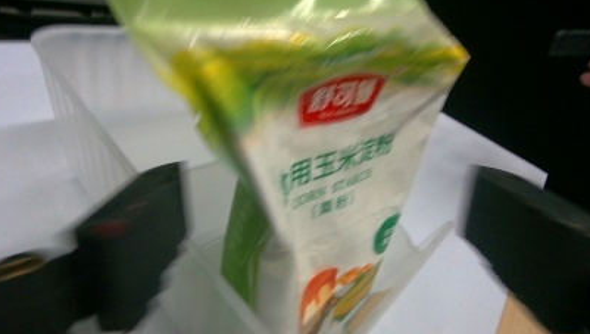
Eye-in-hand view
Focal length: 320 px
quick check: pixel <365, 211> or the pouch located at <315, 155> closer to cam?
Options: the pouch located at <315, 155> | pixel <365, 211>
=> the pouch located at <315, 155>
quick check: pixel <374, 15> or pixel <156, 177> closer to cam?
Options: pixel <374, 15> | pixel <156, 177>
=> pixel <156, 177>
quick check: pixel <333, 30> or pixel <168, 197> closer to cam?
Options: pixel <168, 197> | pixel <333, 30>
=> pixel <168, 197>
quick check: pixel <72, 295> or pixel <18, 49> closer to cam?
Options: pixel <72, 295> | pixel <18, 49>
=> pixel <72, 295>
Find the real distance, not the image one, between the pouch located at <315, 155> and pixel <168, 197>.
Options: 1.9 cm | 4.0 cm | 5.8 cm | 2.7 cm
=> 5.8 cm
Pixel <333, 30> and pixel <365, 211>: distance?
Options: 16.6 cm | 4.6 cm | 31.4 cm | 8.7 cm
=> 8.7 cm
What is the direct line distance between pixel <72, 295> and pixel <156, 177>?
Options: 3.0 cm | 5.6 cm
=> 3.0 cm
